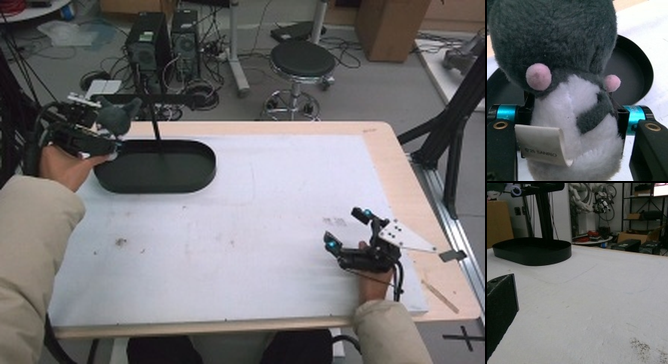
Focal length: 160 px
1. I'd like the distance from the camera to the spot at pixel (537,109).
7.6 centimetres
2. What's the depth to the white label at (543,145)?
6.9 centimetres
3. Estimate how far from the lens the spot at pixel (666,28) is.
38.8 centimetres
